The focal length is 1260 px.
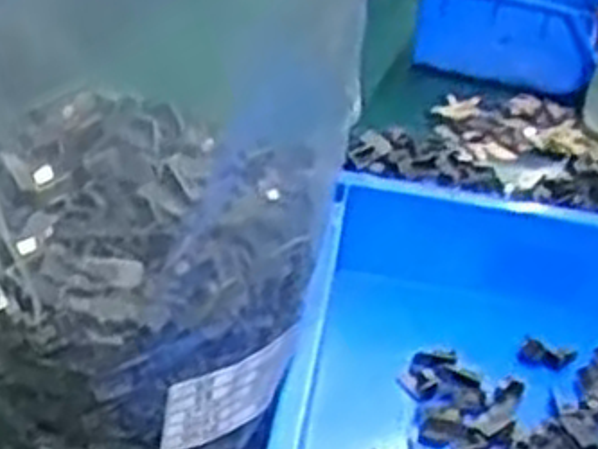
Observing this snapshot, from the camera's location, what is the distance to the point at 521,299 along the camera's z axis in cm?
66.8

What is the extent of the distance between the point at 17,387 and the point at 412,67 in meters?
0.602

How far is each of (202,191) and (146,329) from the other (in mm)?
85

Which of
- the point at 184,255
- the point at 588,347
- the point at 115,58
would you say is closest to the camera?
the point at 184,255

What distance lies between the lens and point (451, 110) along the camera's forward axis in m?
0.921

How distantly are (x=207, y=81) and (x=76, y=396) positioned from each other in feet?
0.503

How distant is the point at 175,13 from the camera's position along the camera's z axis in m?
0.509

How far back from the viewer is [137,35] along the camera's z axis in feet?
1.715

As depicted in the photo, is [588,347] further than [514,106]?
No

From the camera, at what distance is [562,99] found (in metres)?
0.943

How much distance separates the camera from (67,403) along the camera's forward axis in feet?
1.392

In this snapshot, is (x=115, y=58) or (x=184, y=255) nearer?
(x=184, y=255)

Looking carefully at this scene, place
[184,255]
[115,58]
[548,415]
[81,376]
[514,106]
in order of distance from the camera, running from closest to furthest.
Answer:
[81,376], [184,255], [115,58], [548,415], [514,106]

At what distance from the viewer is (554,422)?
59.4 cm

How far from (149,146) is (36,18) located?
8.8cm

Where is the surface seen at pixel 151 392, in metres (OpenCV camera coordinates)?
(-0.051, 0.059, 0.437)

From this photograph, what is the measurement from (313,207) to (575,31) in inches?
19.35

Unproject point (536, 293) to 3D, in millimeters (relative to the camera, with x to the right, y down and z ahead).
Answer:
(123, 36, 666)

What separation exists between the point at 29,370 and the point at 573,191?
0.490 metres

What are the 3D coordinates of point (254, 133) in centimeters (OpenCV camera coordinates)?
(-1.8, -3.7, 51.4)

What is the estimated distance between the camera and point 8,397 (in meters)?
0.428

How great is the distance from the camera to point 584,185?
0.840 m

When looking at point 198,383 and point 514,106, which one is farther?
point 514,106
